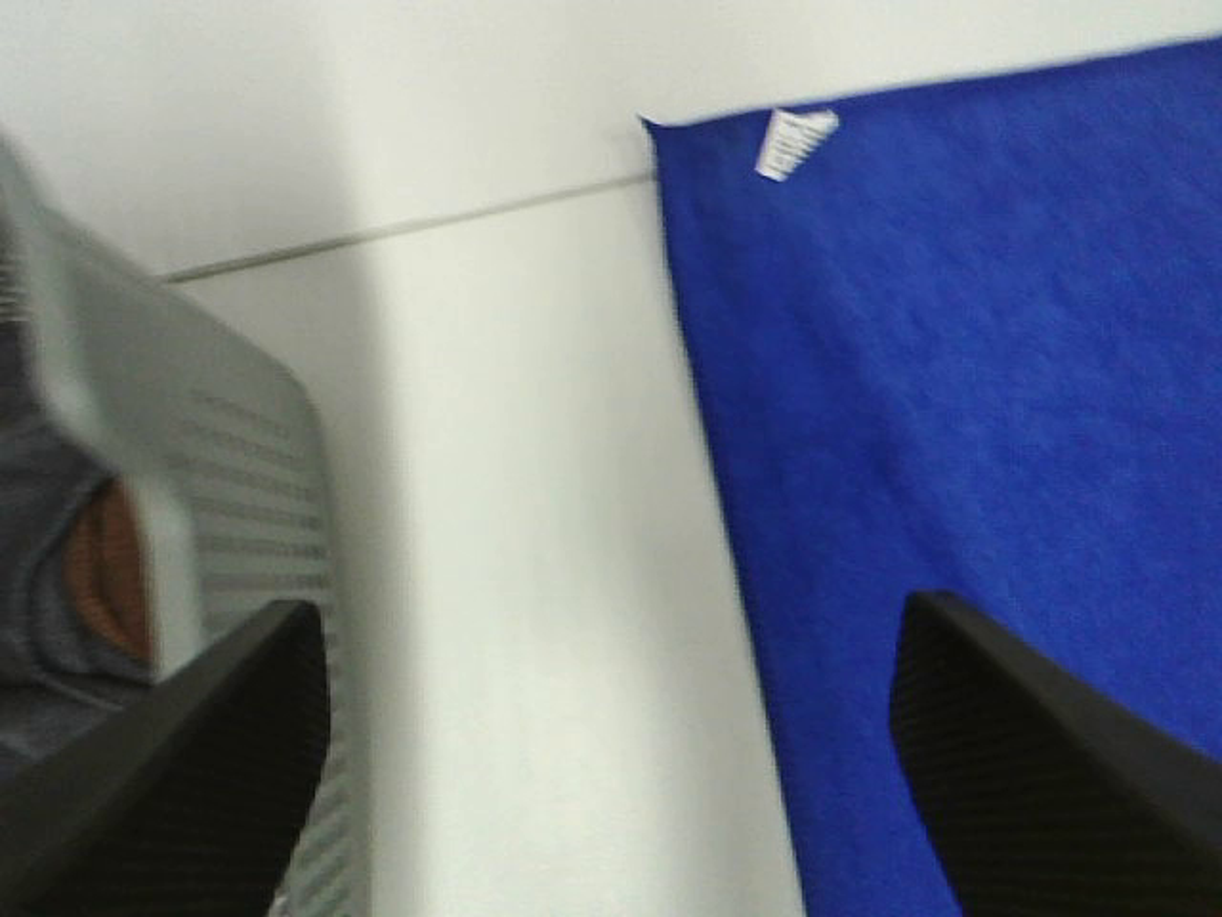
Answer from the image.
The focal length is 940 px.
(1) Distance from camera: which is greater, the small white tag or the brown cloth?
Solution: the small white tag
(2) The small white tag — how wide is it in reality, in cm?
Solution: roughly 2.2 centimetres
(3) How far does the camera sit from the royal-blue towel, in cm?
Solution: roughly 38.1 centimetres
